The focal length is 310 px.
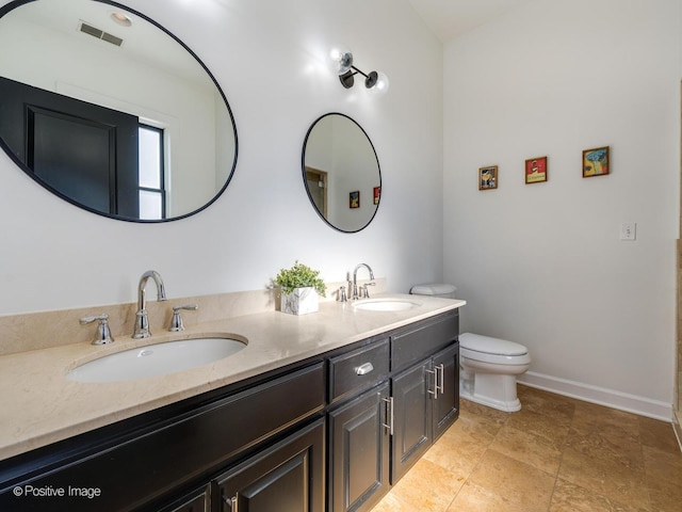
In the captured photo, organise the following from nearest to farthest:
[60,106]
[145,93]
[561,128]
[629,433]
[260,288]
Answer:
[60,106]
[145,93]
[260,288]
[629,433]
[561,128]

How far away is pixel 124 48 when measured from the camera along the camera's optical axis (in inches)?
42.0

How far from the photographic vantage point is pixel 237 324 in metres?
1.21

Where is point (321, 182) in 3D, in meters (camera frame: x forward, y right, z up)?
(1.77, -0.11, 0.41)

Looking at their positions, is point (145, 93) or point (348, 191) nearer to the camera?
point (145, 93)

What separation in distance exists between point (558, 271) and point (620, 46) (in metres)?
1.54

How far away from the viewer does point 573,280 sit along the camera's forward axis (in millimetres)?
2248

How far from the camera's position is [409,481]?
145 centimetres

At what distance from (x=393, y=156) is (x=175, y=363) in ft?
6.30

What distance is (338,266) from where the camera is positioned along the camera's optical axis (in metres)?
1.86

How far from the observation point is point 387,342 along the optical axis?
128 centimetres

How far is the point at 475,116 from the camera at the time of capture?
2691 mm

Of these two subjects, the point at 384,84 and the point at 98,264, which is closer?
the point at 98,264

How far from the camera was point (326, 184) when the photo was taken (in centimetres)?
180

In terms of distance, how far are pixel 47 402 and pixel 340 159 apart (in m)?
1.66

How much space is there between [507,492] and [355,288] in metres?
1.18

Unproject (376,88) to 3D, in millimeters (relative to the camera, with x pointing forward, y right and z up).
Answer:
(2014, 230, 1083)

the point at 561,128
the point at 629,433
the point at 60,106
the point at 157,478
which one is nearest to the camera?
the point at 157,478

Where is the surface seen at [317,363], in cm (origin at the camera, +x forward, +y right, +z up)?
(98, -8, -34)

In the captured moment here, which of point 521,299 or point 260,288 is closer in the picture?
point 260,288

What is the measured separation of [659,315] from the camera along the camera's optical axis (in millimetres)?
1953

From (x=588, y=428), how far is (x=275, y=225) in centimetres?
217

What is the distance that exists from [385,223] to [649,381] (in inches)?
77.2
